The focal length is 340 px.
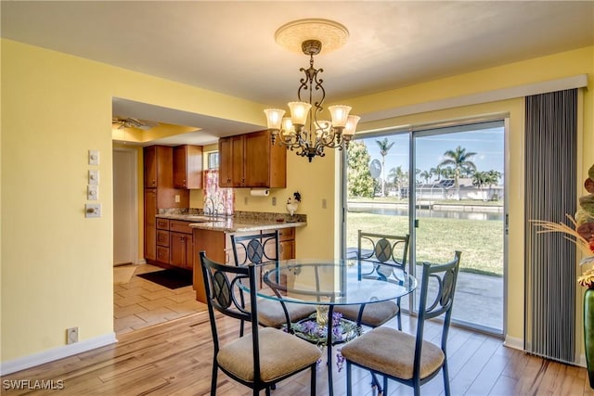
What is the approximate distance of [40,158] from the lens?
2.57 metres

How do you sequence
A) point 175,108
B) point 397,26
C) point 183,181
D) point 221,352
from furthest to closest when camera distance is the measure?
point 183,181 > point 175,108 > point 397,26 > point 221,352

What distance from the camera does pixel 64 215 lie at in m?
2.68

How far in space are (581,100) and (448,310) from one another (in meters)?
2.01

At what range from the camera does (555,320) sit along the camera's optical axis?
2.65 m

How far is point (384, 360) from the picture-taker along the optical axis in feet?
5.78

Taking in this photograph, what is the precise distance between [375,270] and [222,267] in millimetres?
1513

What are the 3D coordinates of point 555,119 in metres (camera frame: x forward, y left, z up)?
(2.64, -2.02, 0.62)

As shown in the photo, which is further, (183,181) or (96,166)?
(183,181)

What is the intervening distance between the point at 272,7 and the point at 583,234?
2.39m

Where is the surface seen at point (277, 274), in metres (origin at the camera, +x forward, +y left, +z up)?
(2.68, 0.16, -0.60)

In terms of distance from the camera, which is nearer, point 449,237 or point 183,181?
point 449,237

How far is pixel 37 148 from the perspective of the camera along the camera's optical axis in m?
2.55

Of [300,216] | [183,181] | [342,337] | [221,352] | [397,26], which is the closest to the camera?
[221,352]

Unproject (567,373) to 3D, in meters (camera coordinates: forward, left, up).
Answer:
(2.46, -1.97, -1.28)

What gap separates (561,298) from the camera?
2625 mm

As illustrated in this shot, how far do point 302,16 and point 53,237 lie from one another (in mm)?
2459

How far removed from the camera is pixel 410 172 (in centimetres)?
359

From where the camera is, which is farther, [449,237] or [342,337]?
[449,237]

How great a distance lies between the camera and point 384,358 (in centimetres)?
177

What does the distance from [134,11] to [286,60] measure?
116cm

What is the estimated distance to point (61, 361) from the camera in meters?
2.62

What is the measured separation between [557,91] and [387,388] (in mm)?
2556
